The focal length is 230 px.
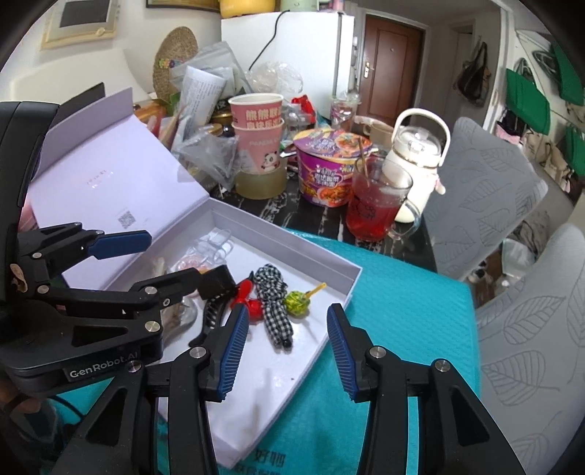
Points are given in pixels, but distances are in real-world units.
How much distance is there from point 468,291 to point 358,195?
0.706ft

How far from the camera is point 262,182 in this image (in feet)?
1.253

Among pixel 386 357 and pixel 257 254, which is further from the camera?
pixel 257 254

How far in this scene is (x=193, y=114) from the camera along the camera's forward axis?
37.2cm

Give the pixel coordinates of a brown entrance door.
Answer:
(391,66)

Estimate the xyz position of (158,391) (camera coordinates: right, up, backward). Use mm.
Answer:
(-49, -54, -62)

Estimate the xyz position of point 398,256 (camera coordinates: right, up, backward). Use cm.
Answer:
(17.1, -1.1, -31.7)

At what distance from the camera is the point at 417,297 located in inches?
9.86

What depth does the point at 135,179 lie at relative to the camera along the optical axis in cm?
24.1

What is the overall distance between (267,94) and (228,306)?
33.9cm

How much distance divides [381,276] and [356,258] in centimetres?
4.1

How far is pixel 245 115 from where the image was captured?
0.290 metres

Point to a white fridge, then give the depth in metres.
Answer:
(289, 55), 0.592 metres

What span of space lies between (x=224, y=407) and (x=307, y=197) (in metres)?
0.344

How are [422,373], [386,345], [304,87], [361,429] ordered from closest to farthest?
[422,373] → [361,429] → [386,345] → [304,87]

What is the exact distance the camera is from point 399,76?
91.68 inches

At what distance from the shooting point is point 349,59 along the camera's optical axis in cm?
57.4

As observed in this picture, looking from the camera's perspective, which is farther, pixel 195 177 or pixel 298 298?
pixel 195 177

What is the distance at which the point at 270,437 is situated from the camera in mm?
157
